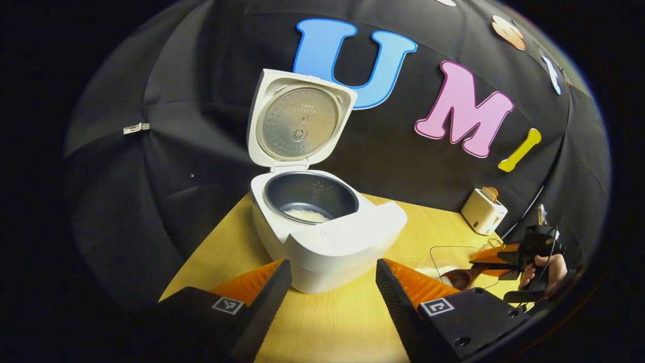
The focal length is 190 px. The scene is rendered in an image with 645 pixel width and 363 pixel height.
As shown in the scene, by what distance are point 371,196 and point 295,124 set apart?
1.524 ft

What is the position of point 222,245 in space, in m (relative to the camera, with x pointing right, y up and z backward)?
(-0.227, -0.161, -0.350)

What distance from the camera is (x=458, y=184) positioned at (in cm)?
61.9

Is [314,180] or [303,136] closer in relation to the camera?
[303,136]

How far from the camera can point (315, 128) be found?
0.428 m

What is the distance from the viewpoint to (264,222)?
30.1cm

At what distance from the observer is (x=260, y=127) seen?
34.5cm

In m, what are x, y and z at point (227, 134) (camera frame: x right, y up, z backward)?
(-0.336, 0.186, -0.568)

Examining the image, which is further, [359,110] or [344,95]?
[359,110]

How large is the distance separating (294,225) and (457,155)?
611 mm

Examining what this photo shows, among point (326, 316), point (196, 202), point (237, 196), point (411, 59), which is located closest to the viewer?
point (326, 316)

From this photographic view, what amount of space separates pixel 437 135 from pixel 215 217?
0.926 meters

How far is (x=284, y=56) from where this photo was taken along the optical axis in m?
0.389

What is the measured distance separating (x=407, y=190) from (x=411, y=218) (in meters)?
0.131

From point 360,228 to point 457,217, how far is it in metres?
0.748

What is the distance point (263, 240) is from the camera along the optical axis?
0.351 m

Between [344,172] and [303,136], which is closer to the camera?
[303,136]

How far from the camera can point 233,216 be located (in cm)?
45.9

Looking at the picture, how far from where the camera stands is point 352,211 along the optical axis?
373 mm

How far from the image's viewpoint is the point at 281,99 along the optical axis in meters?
0.328

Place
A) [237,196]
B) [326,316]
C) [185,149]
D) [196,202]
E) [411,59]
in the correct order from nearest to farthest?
[326,316], [411,59], [185,149], [196,202], [237,196]

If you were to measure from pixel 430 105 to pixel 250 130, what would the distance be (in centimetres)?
49.2

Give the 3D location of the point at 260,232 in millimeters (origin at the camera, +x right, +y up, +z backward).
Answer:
(-130, -120, -357)
